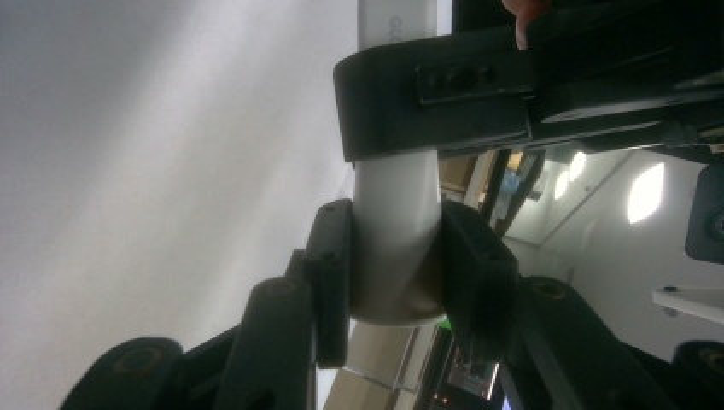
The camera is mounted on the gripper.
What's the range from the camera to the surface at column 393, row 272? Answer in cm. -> about 7.9 cm
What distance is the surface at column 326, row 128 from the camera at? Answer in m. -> about 0.241 m
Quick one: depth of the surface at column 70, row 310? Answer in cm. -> about 11.2 cm
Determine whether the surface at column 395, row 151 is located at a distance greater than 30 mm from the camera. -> yes
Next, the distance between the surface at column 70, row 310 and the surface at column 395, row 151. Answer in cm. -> about 11.2 cm
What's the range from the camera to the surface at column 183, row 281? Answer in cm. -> about 15.5 cm
